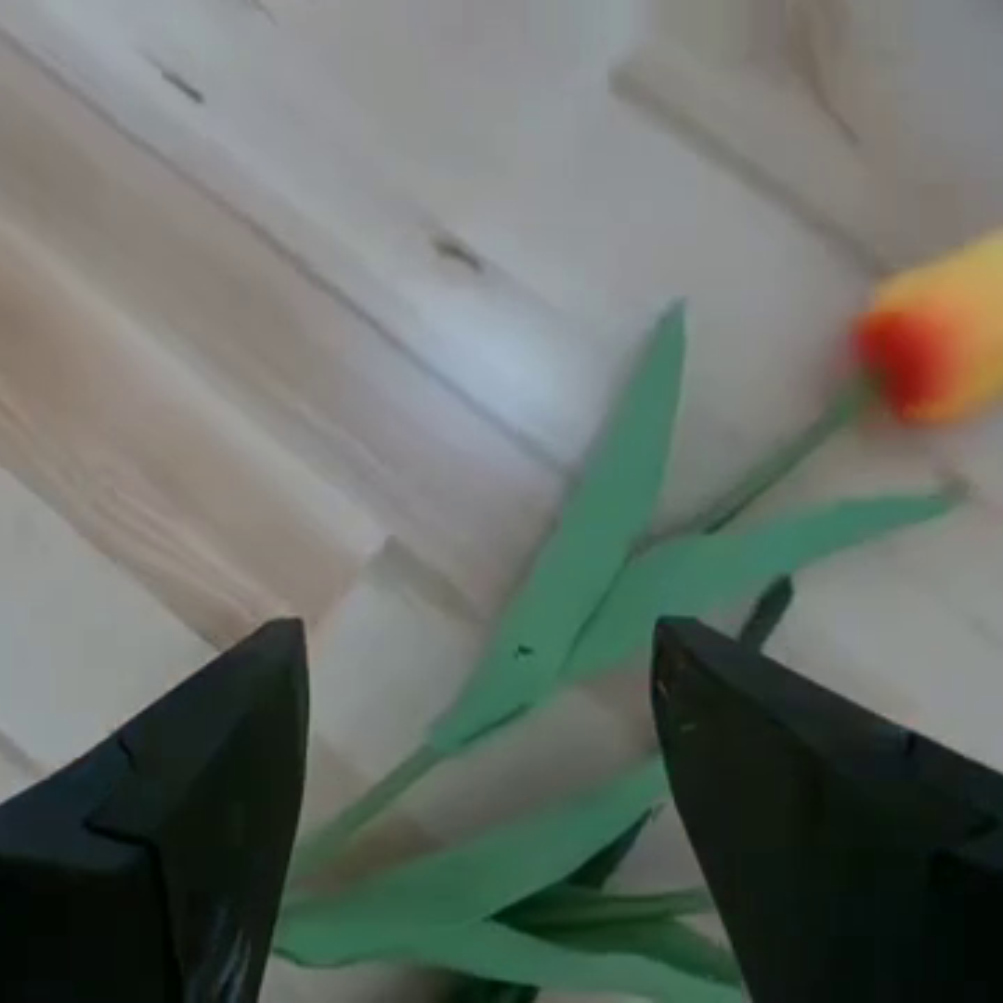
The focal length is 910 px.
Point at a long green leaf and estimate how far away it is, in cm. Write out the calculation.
Pixel: (603, 519)
Edge pixels: (477, 738), (681, 373)
Apparent span = √((681 − 477)² + (738 − 373)²) = 418 px
Physical span ≈ 9.1 cm
Depth = focal length × physical span / apparent span = 910 × 9.1 / 418 = 19.8 cm
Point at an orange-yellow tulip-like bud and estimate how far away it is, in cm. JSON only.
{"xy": [970, 321], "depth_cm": 17.3}
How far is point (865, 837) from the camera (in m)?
0.065
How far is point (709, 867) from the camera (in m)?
0.091
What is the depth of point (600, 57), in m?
0.209
